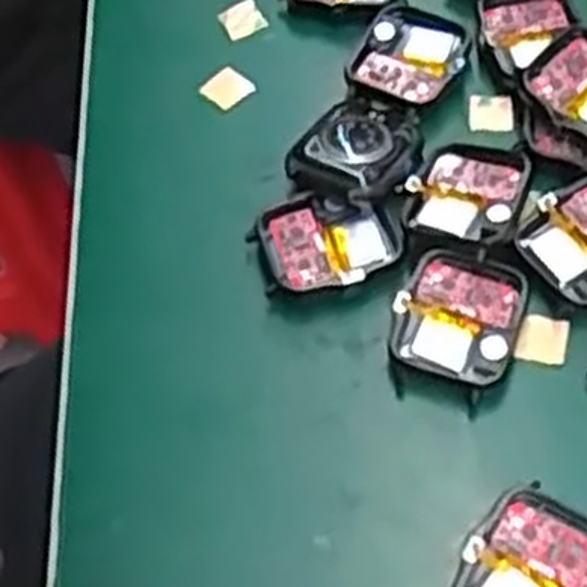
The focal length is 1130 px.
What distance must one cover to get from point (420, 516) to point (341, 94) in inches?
5.99

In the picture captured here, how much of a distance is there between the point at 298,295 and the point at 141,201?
0.067 meters

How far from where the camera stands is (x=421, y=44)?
0.406 meters

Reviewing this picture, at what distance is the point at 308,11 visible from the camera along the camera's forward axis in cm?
42.5

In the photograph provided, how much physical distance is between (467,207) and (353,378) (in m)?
0.068

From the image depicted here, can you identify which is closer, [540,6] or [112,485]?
[112,485]

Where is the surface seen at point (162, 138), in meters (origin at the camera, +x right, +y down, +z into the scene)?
(-0.047, -0.055, 0.404)

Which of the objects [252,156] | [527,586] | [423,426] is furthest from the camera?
[252,156]

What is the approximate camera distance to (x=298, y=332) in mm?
363

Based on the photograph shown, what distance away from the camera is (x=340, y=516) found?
1.103 feet

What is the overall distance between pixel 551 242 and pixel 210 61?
149 millimetres

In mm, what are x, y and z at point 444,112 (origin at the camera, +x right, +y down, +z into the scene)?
(53, -64, 396)

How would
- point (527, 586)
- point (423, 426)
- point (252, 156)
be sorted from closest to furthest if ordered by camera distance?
point (527, 586), point (423, 426), point (252, 156)

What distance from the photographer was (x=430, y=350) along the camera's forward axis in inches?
13.69

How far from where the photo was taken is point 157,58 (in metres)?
0.424

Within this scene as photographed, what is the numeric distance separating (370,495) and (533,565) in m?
0.052

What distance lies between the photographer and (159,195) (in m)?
0.391

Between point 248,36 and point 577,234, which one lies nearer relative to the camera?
point 577,234

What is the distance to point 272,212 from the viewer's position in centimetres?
37.5

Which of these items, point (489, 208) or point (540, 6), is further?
point (540, 6)

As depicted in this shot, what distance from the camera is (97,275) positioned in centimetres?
37.6

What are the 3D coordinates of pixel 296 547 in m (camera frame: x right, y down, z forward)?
(0.001, 0.071, 0.333)

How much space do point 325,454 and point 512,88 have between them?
0.148m
